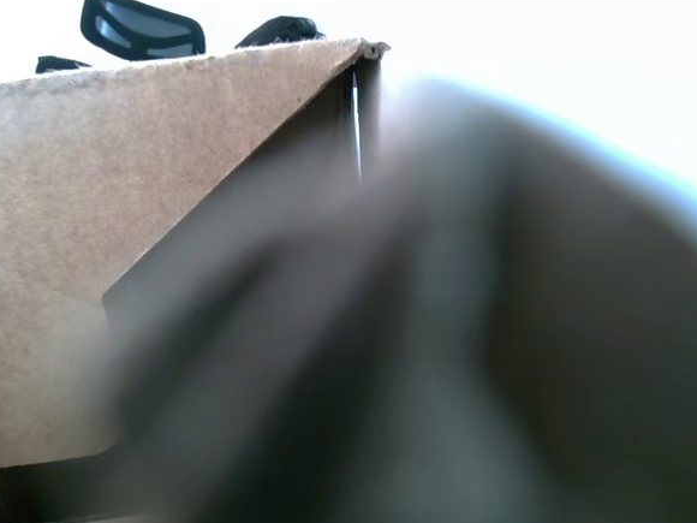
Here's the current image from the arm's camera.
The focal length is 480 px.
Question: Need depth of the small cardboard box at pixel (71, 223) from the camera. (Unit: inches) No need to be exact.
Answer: Roughly 5 inches from the viewpoint.

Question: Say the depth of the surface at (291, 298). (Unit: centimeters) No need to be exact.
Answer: 13 centimeters from the camera.

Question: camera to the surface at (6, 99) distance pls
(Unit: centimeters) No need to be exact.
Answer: The surface at (6, 99) sits about 10 centimeters away.

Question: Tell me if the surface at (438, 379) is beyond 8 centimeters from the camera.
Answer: Yes

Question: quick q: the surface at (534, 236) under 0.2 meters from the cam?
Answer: Yes

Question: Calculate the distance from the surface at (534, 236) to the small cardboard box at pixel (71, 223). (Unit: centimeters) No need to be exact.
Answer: Looks like 12 centimeters.

